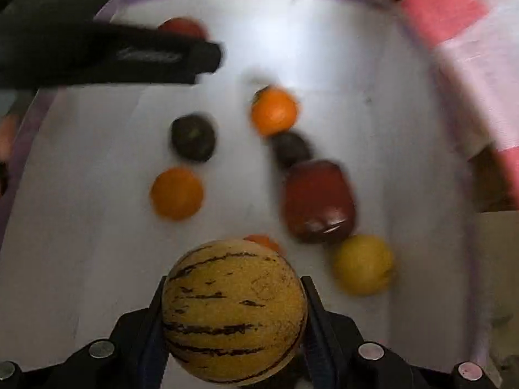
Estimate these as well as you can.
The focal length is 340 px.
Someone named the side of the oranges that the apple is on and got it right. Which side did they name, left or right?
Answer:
right
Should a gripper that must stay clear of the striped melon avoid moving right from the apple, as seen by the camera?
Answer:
no
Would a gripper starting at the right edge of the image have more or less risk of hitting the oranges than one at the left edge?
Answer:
less
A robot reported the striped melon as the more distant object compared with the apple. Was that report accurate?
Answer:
no
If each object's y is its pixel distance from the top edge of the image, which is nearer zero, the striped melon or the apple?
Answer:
the apple
